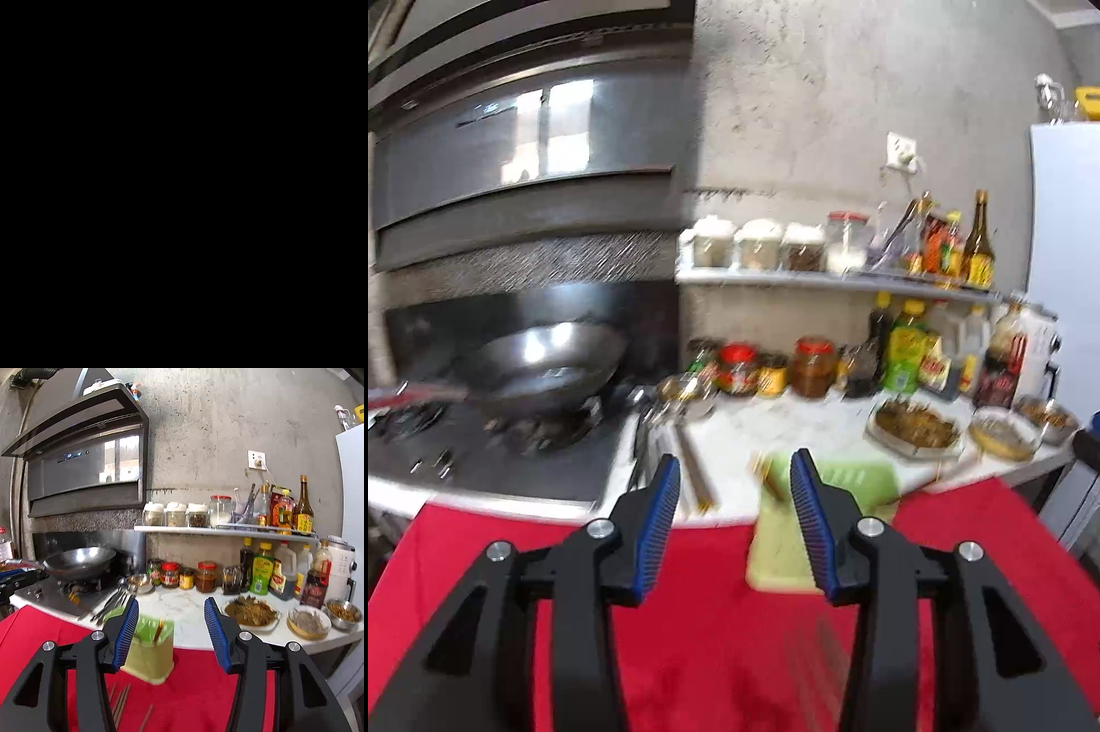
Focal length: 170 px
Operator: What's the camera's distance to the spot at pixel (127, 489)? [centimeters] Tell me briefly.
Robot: 75.0 cm.
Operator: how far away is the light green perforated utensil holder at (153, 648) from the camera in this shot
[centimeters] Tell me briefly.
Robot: Roughly 27.0 cm.
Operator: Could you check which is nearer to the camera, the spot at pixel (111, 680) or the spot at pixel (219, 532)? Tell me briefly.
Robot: I'd say the spot at pixel (111, 680).
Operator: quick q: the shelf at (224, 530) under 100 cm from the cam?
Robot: yep
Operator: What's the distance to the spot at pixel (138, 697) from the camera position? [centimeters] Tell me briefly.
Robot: About 25.0 cm.
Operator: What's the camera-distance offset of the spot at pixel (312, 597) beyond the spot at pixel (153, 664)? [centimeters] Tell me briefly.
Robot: My estimate is 25.5 cm.
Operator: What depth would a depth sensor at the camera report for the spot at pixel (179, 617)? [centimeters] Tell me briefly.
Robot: Its depth is about 57.5 cm.
